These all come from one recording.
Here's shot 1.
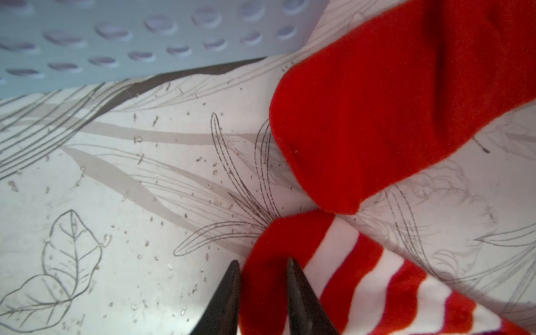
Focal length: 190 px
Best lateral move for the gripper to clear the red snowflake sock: left.
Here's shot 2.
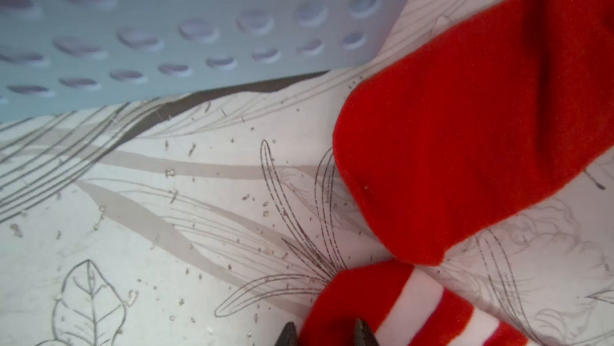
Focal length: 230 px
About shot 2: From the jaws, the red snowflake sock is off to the right as seen in the photo.
